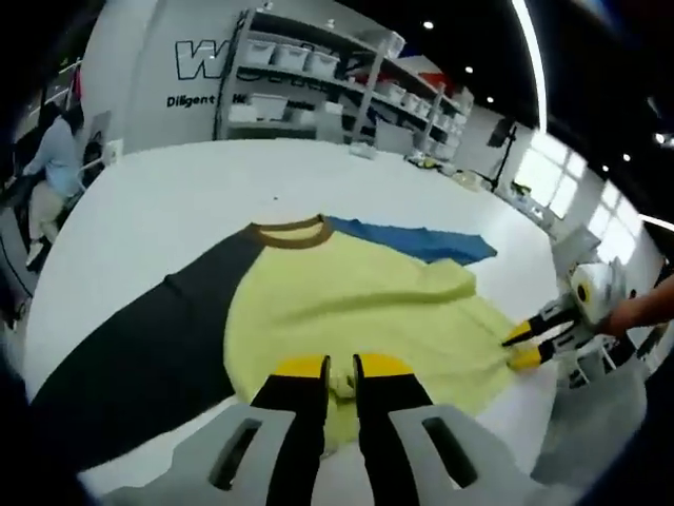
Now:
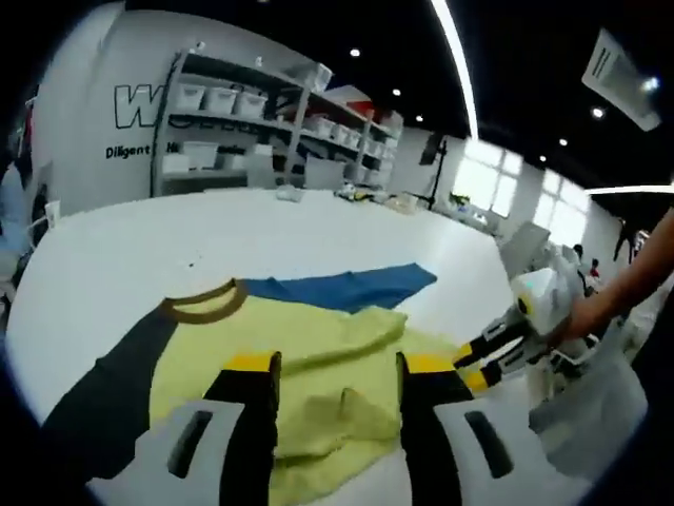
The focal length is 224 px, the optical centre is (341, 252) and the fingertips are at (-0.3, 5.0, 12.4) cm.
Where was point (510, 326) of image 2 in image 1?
[563, 310]
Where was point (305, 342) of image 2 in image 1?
[386, 279]
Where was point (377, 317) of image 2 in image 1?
[451, 271]
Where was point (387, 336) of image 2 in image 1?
[458, 290]
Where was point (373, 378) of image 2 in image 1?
[441, 327]
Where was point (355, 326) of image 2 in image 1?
[430, 274]
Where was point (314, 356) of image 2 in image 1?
[393, 294]
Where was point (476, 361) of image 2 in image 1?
[530, 338]
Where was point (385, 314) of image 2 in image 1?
[458, 269]
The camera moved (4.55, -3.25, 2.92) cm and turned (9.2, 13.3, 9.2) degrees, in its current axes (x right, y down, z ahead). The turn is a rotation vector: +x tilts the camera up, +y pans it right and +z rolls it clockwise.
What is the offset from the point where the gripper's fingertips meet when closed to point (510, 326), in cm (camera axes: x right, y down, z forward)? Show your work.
In image 1: (563, 310)
Lens distortion: too large to triangulate
Estimated depth ≈ 21.3 cm
Right of the camera ≈ 21.5 cm
Down from the camera ≈ 9.4 cm
From the fingertips = (right, down, depth) - fingertips = (21.5, 9.4, 21.3) - (-0.3, 5.0, 12.4) = (21.8, 4.4, 8.9) cm
Between the fingers? no
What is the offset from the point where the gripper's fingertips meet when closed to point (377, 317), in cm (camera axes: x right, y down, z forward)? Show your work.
In image 1: (451, 271)
Lens distortion: too large to triangulate
Estimated depth ≈ 29.9 cm
Right of the camera ≈ 5.0 cm
Down from the camera ≈ 9.1 cm
From the fingertips = (right, down, depth) - fingertips = (5.0, 9.1, 29.9) - (-0.3, 5.0, 12.4) = (5.3, 4.1, 17.5) cm
Between the fingers? no
